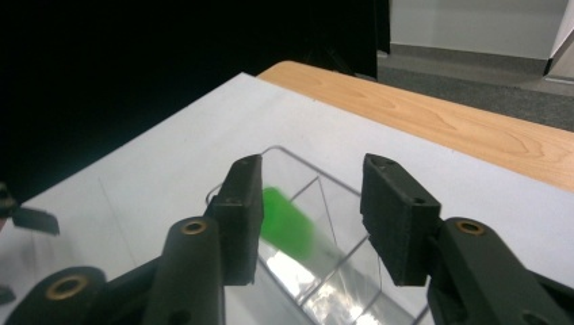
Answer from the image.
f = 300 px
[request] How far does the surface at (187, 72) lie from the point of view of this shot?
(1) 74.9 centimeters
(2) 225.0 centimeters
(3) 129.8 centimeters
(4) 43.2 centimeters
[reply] (1) 74.9 centimeters
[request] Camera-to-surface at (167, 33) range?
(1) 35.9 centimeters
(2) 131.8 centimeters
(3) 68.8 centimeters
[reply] (3) 68.8 centimeters
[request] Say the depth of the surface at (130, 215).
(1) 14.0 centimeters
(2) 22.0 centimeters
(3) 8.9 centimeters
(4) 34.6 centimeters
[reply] (4) 34.6 centimeters
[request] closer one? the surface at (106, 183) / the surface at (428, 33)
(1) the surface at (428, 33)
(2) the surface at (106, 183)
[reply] (2) the surface at (106, 183)
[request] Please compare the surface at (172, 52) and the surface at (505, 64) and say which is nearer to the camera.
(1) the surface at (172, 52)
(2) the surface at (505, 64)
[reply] (1) the surface at (172, 52)
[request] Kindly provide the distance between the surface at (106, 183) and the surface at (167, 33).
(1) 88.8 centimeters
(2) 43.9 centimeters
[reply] (2) 43.9 centimeters
